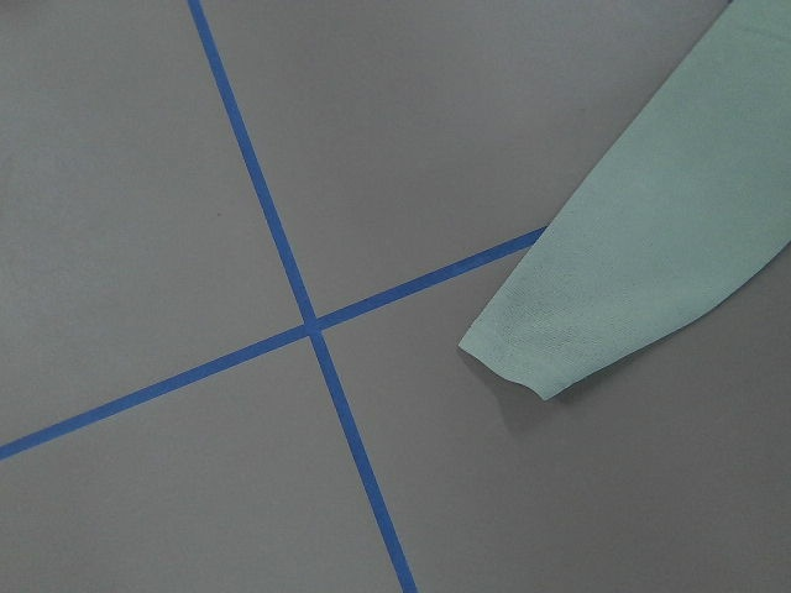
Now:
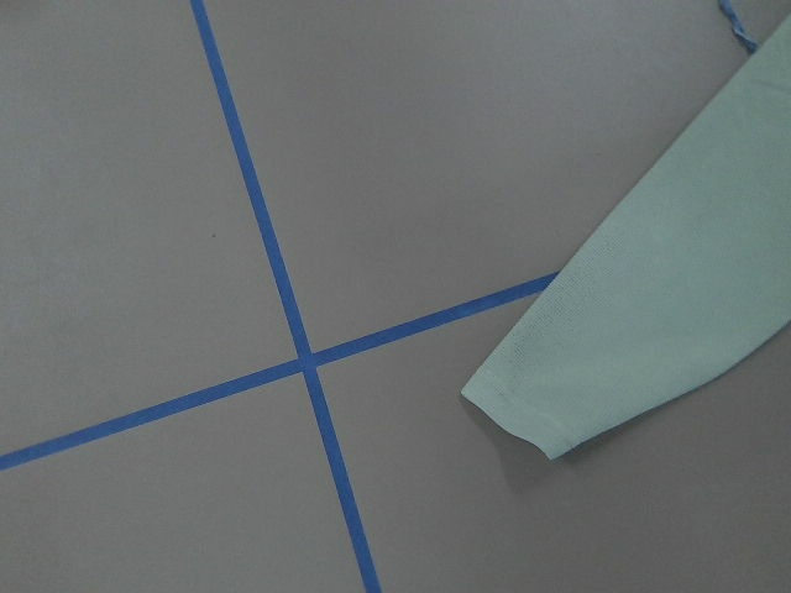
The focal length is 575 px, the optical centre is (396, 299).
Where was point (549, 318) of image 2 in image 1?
[539, 270]
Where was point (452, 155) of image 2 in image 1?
[439, 121]
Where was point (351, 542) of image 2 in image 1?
[364, 490]
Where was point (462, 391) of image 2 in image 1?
[460, 343]
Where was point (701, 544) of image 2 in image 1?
[695, 475]
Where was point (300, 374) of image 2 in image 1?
[307, 339]
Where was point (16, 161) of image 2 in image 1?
[33, 158]
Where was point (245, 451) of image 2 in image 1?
[261, 412]
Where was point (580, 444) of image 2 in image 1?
[574, 387]
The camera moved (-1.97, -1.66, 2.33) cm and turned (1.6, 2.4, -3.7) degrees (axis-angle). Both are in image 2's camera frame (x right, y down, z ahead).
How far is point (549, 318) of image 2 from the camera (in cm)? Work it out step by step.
In image 1: (539, 270)
Lens distortion: small
Without the rotation = (539, 270) rotated by (-1.6, -2.4, 3.7) degrees = (515, 295)
Shift in x = 515 - 549 = -34 px
Pixels from centre = 515 - 396 = 119 px
Depth = (focal length × move right - pixels from centre × move ahead) / shift = (575 × (-1.97) - 119 × 2.33) / (-34) = (-1132.75 - 277.27) / (-34) = -1410.02 / (-34) = 41.5 cm
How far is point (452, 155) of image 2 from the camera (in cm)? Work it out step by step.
In image 1: (439, 121)
Lens distortion: small
Without the rotation = (439, 121) rotated by (-1.6, -2.4, 3.7) degrees = (425, 141)
Shift in x = 425 - 452 = -27 px
Pixels from centre = 425 - 396 = 29 px
Depth = (focal length × move right - pixels from centre × move ahead) / shift = (575 × (-1.97) - 29 × 2.33) / (-27) = (-1132.75 - 67.57) / (-27) = -1200.32 / (-27) = 44.5 cm
